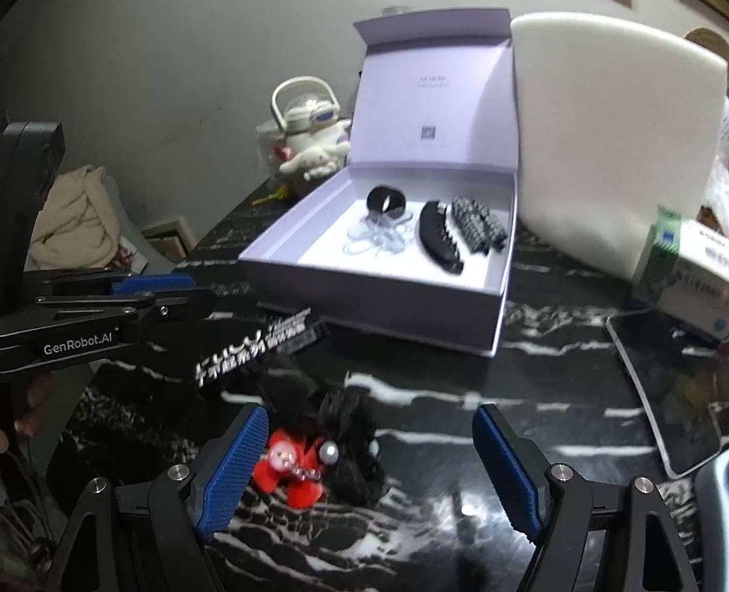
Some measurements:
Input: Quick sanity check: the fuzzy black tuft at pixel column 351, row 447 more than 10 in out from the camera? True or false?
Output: false
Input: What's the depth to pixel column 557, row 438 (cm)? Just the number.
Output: 15.4
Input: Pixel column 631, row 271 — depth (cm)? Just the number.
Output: 22.8
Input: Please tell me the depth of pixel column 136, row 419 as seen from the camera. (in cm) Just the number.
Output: 22.0
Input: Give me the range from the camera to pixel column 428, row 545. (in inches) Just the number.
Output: 4.9
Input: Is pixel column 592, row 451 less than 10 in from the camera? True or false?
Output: true
